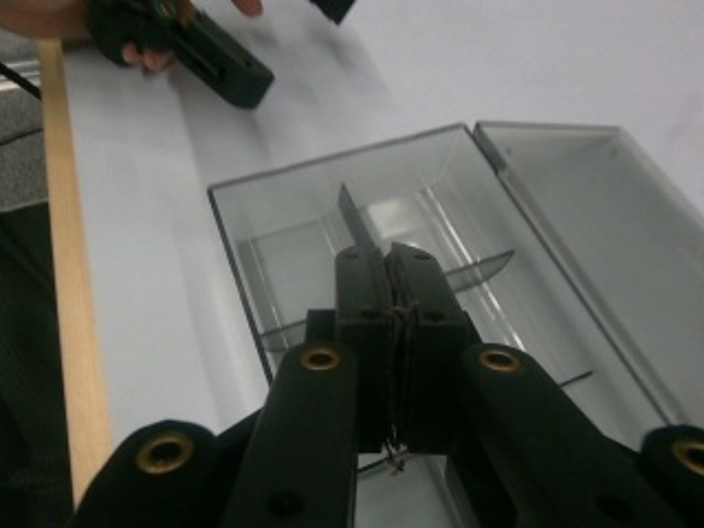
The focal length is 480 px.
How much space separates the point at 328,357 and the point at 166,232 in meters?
0.19

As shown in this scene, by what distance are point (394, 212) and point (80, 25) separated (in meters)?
0.21

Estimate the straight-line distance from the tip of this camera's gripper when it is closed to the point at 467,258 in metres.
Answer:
0.14

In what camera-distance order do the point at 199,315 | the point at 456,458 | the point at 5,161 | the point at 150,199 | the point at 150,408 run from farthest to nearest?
the point at 5,161 → the point at 150,199 → the point at 199,315 → the point at 150,408 → the point at 456,458

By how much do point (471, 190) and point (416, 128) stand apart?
52mm

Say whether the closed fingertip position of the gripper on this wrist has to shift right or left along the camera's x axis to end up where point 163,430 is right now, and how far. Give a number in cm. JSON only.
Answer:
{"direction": "left", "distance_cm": 2.8}

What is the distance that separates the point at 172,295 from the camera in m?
0.22

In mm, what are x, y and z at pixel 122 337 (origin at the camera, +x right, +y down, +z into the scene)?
(-101, 32, 206)

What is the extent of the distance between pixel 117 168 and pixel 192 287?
0.279 ft

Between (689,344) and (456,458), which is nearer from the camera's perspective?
(456,458)

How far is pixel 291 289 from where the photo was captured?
0.22m

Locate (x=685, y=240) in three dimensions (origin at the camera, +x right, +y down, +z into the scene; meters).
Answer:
(0.178, -0.012, 0.261)

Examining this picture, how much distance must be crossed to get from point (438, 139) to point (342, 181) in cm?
4.9

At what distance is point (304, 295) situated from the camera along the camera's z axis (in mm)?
222

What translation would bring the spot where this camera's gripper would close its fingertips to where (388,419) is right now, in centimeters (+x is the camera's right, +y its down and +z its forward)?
(0.2, 2.0, -3.1)

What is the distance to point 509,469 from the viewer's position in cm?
5.7

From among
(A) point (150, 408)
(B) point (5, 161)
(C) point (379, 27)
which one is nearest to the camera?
(A) point (150, 408)

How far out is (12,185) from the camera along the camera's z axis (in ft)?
3.22

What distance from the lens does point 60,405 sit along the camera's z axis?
0.24 m

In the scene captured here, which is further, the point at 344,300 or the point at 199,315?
the point at 199,315

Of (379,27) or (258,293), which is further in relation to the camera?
(379,27)

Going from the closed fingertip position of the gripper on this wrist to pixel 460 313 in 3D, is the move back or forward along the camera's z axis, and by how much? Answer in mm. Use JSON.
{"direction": "back", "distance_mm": 31}

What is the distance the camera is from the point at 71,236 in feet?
0.78

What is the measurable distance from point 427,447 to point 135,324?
169 mm

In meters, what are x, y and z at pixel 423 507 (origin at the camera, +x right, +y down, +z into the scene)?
(0.027, 0.092, 0.182)

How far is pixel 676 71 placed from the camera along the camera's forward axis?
33.4cm

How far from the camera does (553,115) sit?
30.0 centimetres
